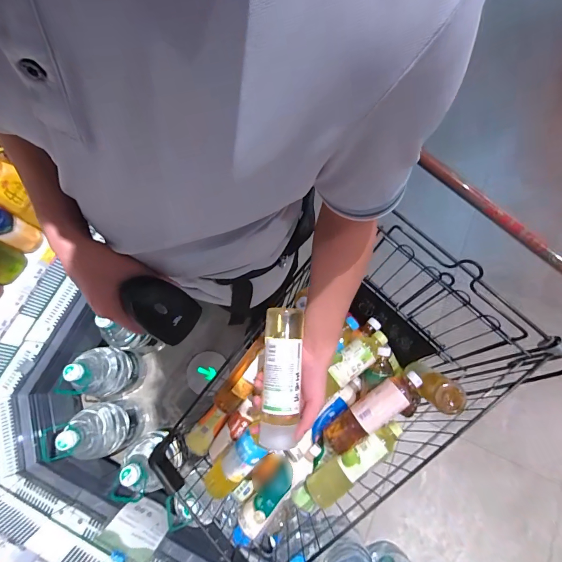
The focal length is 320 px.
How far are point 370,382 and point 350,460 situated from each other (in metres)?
0.157

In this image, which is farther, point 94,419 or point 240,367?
point 94,419

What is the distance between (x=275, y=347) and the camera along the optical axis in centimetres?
46.4

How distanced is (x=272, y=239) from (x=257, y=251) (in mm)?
26

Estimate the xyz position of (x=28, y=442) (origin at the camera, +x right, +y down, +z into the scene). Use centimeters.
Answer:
(-77.9, 50.1, 97.9)

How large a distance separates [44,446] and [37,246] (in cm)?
65.7

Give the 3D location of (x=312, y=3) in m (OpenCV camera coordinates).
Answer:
(0.013, -0.117, 0.133)

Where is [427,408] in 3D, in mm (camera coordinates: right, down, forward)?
(331, 290, 717)

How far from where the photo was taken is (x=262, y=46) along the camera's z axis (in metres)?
0.147

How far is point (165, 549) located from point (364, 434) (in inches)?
27.23

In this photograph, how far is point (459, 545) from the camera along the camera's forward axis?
3.865ft

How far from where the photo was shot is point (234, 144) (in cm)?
19.0

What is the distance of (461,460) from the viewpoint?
125.7cm

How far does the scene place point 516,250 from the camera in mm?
1533

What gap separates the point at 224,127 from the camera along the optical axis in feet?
0.597

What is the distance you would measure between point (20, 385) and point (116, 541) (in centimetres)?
58.5

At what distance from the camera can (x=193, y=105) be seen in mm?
175

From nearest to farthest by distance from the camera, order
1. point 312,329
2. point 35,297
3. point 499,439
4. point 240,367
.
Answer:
point 312,329
point 240,367
point 35,297
point 499,439

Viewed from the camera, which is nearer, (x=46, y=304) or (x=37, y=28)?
(x=37, y=28)

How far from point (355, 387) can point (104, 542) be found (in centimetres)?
76.1

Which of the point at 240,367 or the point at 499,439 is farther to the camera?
the point at 499,439

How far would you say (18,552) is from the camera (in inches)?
33.82

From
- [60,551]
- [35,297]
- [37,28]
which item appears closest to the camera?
[37,28]
